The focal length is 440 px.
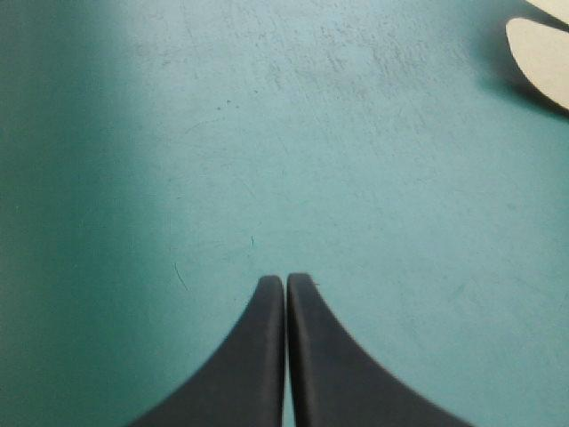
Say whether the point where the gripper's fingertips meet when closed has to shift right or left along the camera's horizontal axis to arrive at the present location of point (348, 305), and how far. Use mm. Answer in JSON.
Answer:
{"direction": "right", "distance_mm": 42}

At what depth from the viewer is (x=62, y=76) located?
396 mm

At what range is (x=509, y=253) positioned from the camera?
322 millimetres

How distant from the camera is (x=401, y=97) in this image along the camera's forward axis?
1.396 ft

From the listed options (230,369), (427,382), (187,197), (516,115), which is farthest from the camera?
(516,115)

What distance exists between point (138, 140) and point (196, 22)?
0.183 m

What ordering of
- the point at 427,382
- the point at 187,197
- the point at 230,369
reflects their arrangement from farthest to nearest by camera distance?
the point at 187,197 → the point at 427,382 → the point at 230,369

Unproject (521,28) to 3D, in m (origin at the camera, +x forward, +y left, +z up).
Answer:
(0.477, -0.258, 0.176)

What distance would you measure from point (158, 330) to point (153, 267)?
43 mm

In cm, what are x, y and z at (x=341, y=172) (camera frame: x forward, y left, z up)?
(35.7, -4.9, 1.6)

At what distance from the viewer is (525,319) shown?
29.0 centimetres

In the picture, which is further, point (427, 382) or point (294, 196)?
point (294, 196)

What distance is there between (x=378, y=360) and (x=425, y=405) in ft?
0.716

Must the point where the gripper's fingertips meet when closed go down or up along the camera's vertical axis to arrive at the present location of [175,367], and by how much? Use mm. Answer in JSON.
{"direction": "down", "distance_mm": 68}

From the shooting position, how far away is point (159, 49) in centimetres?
43.6

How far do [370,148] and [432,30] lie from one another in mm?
219

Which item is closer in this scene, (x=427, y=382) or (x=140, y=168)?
(x=427, y=382)

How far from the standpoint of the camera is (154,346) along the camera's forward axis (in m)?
0.257

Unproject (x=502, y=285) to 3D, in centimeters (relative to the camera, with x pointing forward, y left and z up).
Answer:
(30.4, -15.2, -6.4)

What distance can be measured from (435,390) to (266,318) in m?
0.209

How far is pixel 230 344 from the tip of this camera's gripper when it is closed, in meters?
0.039

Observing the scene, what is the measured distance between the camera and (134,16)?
468 mm

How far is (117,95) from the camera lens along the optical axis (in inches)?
15.28

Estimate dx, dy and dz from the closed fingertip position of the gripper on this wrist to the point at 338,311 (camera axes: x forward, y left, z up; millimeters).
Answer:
(161, -35, -45)

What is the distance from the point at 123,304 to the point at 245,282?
0.076 metres

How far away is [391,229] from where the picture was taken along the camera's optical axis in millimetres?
325

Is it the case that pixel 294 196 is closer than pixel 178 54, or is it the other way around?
pixel 294 196
